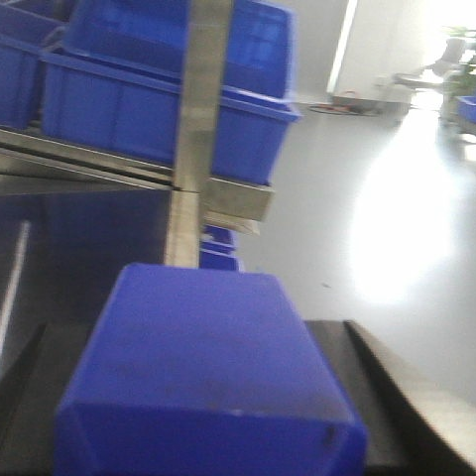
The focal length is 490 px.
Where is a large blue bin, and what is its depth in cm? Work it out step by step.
Pixel: (203, 379)
Endpoints: (75, 370), (330, 370)
Span in pixels = 330 − 75 = 255 px
Actual span ≈ 3.8 cm
Depth = focal length × actual span ÷ span in pixels = 490 × 3.8 ÷ 255 = 7.3 cm
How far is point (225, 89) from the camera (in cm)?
83.4
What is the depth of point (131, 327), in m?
0.09
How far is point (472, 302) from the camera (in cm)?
196.4
